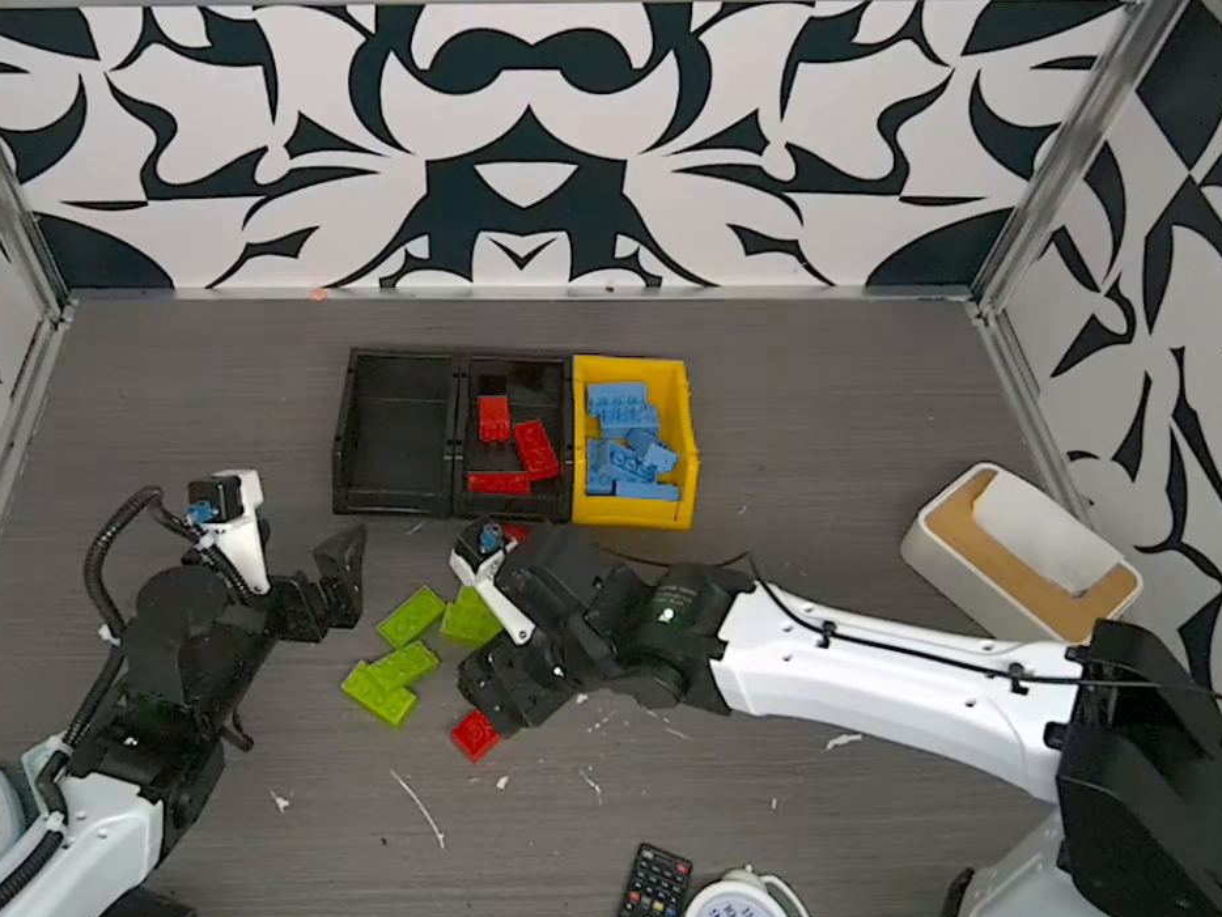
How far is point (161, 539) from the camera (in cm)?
69.6
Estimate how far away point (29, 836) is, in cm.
54.2
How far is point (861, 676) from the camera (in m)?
0.519
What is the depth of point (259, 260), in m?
1.246
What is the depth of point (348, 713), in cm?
90.2
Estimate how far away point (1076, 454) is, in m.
1.142
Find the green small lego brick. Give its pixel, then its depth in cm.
(416, 612), 95.9 cm
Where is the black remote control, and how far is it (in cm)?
(652, 899), 79.2 cm
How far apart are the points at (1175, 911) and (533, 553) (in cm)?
36.0
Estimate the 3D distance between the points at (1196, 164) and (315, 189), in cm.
89.7
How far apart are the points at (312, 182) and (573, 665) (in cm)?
69.3
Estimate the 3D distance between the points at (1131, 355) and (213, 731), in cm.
98.3
